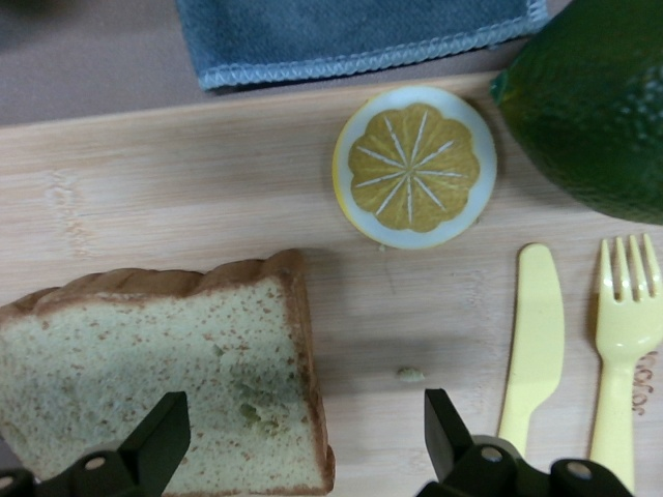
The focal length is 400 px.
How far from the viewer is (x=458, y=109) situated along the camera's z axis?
0.135 m

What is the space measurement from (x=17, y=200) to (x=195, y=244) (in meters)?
0.071

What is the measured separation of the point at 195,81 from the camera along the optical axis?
0.488 ft

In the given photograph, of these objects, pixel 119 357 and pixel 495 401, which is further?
pixel 495 401

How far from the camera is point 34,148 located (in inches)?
5.84

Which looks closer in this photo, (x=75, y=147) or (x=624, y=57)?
(x=624, y=57)

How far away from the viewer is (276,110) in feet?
0.464

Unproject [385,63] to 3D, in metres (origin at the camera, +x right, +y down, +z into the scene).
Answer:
(0.018, -0.066, 0.141)

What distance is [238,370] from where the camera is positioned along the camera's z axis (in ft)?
0.536

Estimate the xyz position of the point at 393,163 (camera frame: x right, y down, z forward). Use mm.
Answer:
(21, -31, 143)

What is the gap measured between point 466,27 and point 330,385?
15.4 centimetres

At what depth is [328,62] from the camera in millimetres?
141

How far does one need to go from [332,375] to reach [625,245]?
0.131 metres

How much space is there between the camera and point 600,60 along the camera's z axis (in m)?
0.087

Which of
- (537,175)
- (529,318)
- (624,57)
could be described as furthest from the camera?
(529,318)

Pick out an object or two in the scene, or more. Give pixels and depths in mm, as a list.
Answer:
- lemon slice [414, 166]: 143 mm

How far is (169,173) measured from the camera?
0.493 ft

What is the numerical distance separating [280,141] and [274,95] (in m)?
0.016
